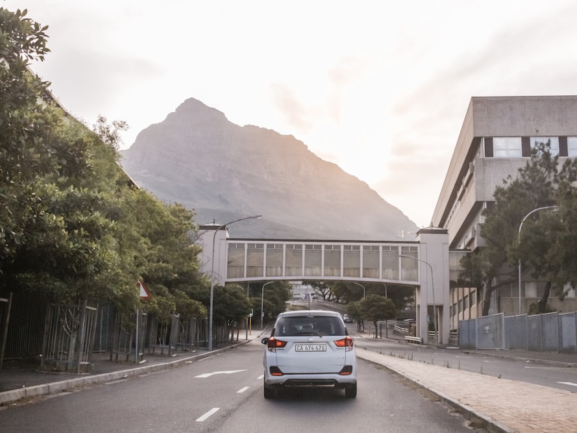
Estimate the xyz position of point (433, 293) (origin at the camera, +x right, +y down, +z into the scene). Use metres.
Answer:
(14.24, 7.57, 64.04)

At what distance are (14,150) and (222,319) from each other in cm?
4569

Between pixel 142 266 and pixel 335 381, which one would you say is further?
pixel 142 266

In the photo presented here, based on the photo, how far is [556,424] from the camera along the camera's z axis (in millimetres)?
8470

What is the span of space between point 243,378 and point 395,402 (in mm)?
7053

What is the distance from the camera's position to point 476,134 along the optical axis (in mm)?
63966

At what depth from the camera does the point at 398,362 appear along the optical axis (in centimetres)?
2513

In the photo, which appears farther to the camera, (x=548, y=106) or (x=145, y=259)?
(x=548, y=106)

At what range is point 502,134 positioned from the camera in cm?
6371

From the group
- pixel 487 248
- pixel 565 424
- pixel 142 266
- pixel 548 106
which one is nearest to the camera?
pixel 565 424

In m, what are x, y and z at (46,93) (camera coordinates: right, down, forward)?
(-8.72, -4.42, 23.37)

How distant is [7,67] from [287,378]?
7061 mm

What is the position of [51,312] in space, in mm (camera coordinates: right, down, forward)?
(-6621, 2685, 18144)

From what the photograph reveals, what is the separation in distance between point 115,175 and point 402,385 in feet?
39.9

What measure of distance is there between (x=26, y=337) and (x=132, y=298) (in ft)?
13.0

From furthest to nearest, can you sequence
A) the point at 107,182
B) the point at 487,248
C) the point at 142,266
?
the point at 487,248, the point at 142,266, the point at 107,182

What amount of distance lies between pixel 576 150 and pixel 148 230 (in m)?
47.0

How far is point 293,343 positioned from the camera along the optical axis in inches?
481

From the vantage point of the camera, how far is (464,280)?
60315 millimetres

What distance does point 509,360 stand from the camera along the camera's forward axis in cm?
3360

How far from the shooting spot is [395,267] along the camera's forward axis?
66254mm

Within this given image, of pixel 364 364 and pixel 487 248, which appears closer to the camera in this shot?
pixel 364 364

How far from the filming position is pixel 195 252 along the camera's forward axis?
39469 millimetres
